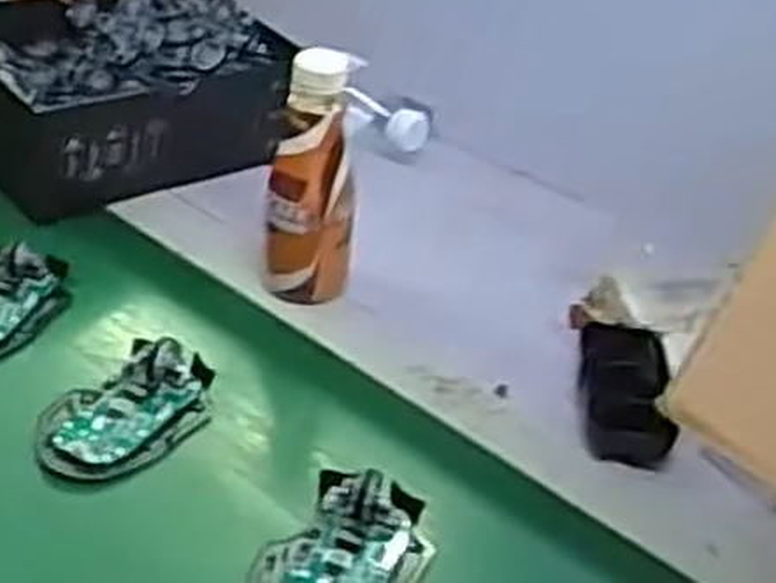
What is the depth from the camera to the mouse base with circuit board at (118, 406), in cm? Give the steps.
Edge pixels: (46, 472), (199, 353)
True size across the line of sight ≈ 11.1 cm
Size in the image = sqrt((199 - 46)^2 + (472 - 353)^2) = 194 px
Focal length ≈ 1240 px
Depth = focal length * true size / size in the image = 1240 * 11.1 / 194 = 70.9 cm
